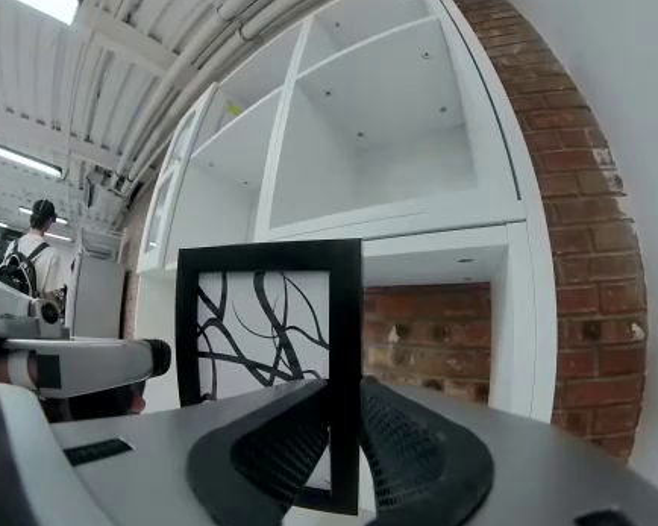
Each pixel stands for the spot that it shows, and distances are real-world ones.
Euclidean distance the point at (156, 250) to the point at (432, 270): 65.2 centimeters
the point at (332, 319) vs the point at (482, 311) nearer camera: the point at (332, 319)
the point at (420, 111) z distance from camera: 38.9 centimeters
the point at (272, 372) observed depth: 12.0 centimeters
